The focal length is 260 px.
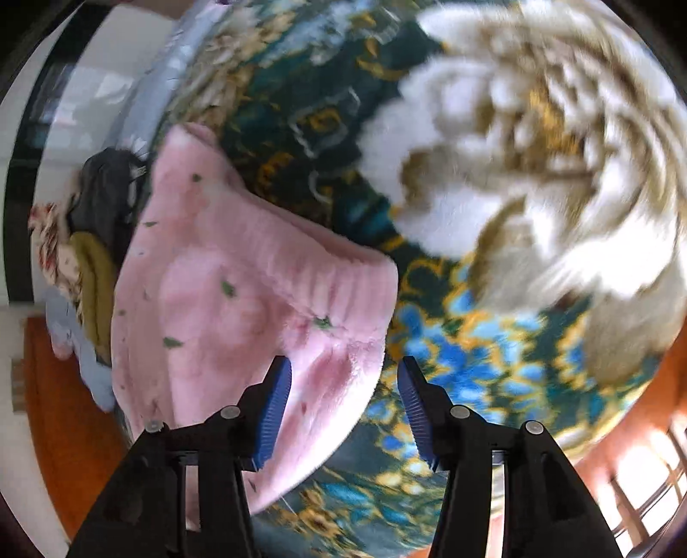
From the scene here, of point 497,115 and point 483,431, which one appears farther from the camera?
point 497,115

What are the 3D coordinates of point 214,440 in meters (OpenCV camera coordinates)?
(-0.038, 0.043, 0.062)

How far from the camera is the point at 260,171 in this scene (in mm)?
169

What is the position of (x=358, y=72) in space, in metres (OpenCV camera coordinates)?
(0.010, -0.143, 0.125)

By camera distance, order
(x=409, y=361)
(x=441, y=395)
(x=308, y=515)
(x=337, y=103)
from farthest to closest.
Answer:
(x=308, y=515)
(x=337, y=103)
(x=409, y=361)
(x=441, y=395)

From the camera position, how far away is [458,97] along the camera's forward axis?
0.314 ft

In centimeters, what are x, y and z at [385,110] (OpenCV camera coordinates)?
(2.3, -10.1, 11.7)

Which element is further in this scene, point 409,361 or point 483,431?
point 409,361

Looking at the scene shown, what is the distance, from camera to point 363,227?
0.421ft

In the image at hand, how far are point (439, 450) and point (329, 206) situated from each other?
12.5 centimetres

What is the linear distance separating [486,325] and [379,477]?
10.9cm

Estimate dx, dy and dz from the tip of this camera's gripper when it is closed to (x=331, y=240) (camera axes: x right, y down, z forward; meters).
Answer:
(-0.007, -0.064, 0.003)

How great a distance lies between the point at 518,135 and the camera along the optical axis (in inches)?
3.31

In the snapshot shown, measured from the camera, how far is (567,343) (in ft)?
0.274

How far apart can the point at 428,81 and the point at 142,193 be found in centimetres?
51.1

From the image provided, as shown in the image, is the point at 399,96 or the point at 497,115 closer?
the point at 497,115

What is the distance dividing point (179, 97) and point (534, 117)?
54.0 cm

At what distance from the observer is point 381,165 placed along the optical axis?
4.77 inches

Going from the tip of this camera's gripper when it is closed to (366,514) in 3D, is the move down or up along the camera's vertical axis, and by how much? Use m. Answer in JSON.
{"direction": "down", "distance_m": 0.118}

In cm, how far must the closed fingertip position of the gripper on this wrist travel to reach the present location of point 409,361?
3.6

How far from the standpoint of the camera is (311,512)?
0.165 meters

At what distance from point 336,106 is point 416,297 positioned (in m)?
0.126

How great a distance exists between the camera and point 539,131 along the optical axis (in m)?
0.078

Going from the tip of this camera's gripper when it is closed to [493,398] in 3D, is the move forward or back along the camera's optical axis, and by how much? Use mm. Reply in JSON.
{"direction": "back", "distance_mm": 28}

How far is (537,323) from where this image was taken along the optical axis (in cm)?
9.1

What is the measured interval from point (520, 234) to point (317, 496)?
0.709 ft

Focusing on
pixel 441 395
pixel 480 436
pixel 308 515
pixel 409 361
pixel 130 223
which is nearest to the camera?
pixel 480 436
